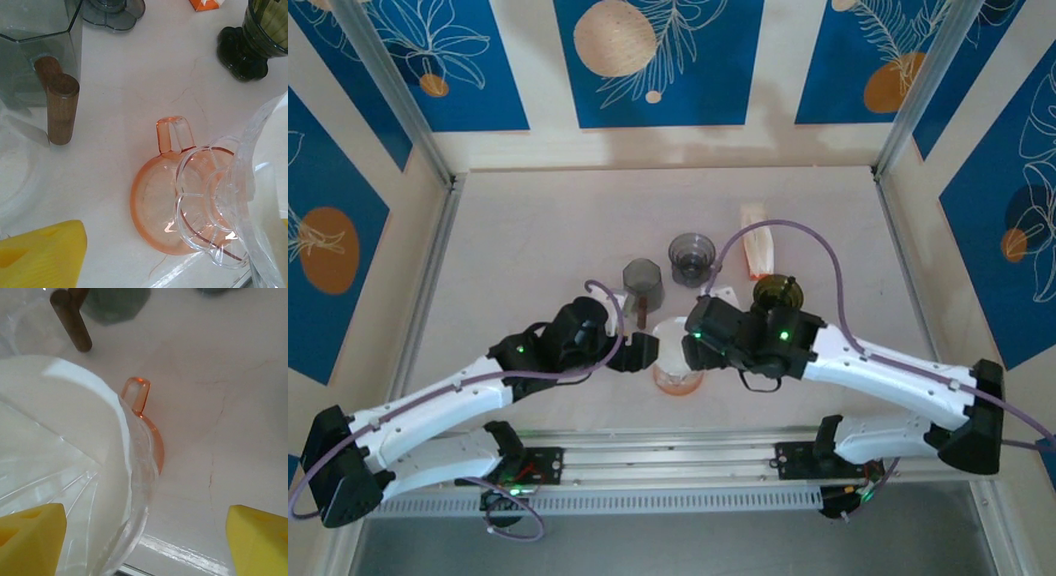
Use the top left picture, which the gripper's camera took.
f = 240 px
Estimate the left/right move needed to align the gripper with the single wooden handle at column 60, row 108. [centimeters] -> Estimate: 8.0 centimeters to the left.
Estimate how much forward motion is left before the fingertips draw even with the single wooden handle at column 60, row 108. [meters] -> Approx. 0.083 meters.
